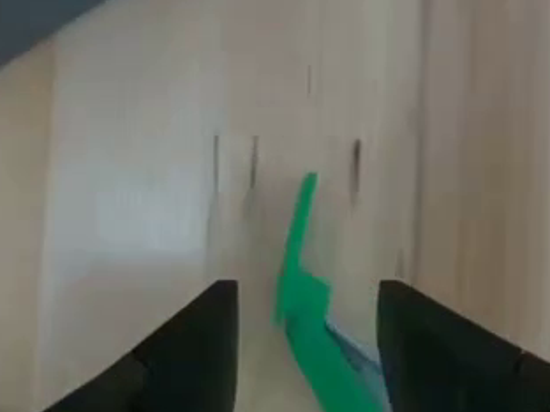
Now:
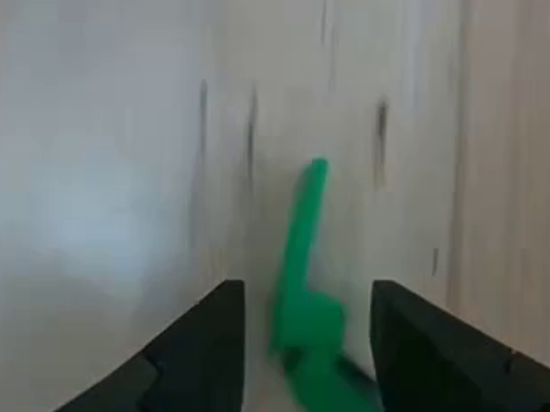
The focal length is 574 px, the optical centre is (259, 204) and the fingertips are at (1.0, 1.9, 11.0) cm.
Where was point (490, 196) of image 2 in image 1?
[445, 208]
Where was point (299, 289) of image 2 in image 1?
[295, 268]
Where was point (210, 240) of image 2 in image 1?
[222, 245]
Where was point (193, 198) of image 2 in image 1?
[209, 214]
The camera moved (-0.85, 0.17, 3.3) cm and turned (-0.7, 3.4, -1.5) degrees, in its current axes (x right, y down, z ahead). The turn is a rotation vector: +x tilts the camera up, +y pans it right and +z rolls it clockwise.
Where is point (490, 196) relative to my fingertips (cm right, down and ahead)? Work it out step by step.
Same point in image 1: (445, 208)
Lens distortion: small
With the camera's turn undone = (445, 208) rotated by (0.7, -3.4, 1.5) degrees = (408, 205)
Disparity in x = 408 - 490 = -82 px
Pixels from centre = 408 - 259 = 149 px
Depth = (focal length × move right - pixels from centre × move ahead) / disparity = (574 × (-0.85) - 149 × 3.3) / (-82) = (-487.9 - 491.7) / (-82) = -979.6 / (-82) = 11.9 cm
Right of the camera = (x - centre x) × depth / focal length = (490 - 259) × 11.9 / 574 = 4.8 cm
Down from the camera = (y - centre y) × depth / focal length = (196 - 204) × 11.9 / 574 = -0.2 cm
Offset = (right, down, depth) - fingertips = (4.8, -0.2, 11.9) - (1.0, 1.9, 11.0) = (3.8, -2.1, 0.9) cm
Between the fingers? no
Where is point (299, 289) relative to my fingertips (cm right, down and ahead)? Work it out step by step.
Same point in image 1: (295, 268)
Lens distortion: small
With the camera's turn undone = (295, 268) rotated by (0.7, -3.4, 1.5) degrees = (259, 261)
Disparity in x = 259 - 299 = -40 px
Pixels from centre = 259 - 259 = 0 px
Depth = (focal length × move right - pixels from centre × move ahead) / disparity = (574 × (-0.85) - 0 × 3.3) / (-40) = (-487.9 - 0) / (-40) = -487.9 / (-40) = 12.2 cm
Right of the camera = (x - centre x) × depth / focal length = (299 - 259) × 12.2 / 574 = 0.9 cm
Down from the camera = (y - centre y) × depth / focal length = (289 - 204) × 12.2 / 574 = 1.8 cm
Offset = (right, down, depth) - fingertips = (0.9, 1.8, 12.2) - (1.0, 1.9, 11.0) = (-0.1, -0.1, 1.2) cm
Between the fingers? maybe
